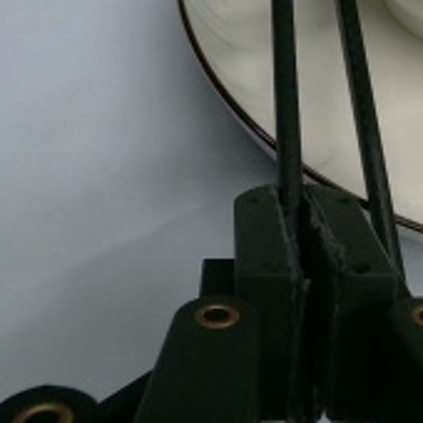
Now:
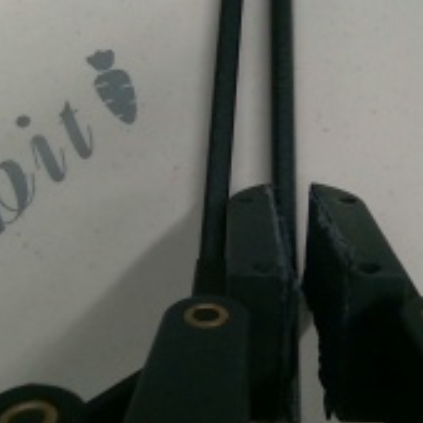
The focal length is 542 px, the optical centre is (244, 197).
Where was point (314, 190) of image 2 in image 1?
on the gripper
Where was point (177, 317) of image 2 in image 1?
on the gripper
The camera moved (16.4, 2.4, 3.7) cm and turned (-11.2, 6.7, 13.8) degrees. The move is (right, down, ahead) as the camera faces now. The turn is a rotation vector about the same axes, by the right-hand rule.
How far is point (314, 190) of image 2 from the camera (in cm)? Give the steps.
In image 1: it moves with the camera, so can't triangulate
Depth by eye ≈ 9.8 cm
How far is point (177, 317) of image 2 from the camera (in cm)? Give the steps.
In image 1: it moves with the camera, so can't triangulate
Depth by eye ≈ 6.8 cm
